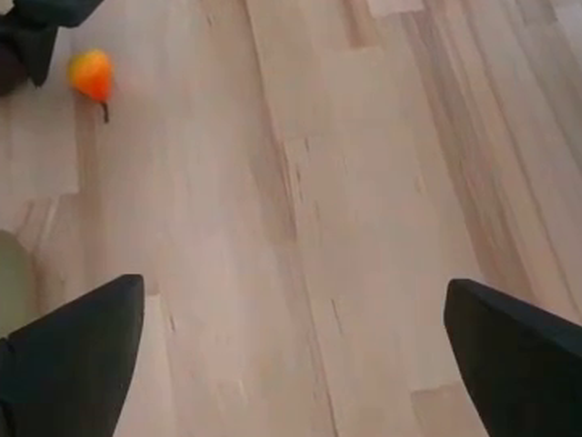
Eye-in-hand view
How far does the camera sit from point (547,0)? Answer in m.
~0.415 m.

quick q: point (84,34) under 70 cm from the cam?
Yes.

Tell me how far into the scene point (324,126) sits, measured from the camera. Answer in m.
~0.371 m.

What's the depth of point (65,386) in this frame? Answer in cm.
~6.7 cm.

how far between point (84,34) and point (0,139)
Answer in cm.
~10.4 cm.

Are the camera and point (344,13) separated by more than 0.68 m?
No.

